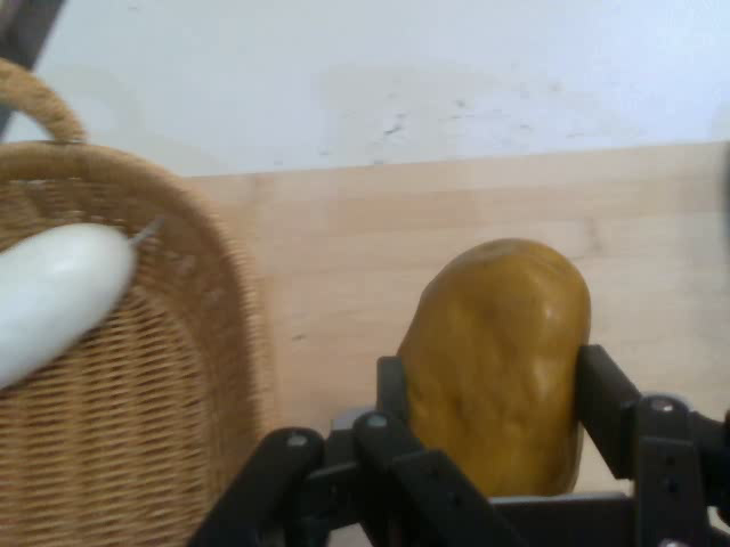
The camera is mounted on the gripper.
Input: Can you measure the basket @ (138, 389) to the white vegetable @ (57, 296)?
Options: 0.12 m | 0.06 m
Output: 0.06 m
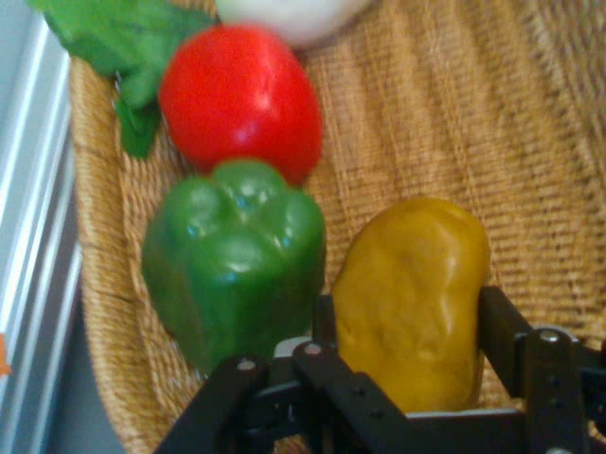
Input: Can you measure the green bell pepper @ (237, 274) to the green leaf @ (123, 47)?
Options: 0.14 m | 0.08 m
Output: 0.14 m
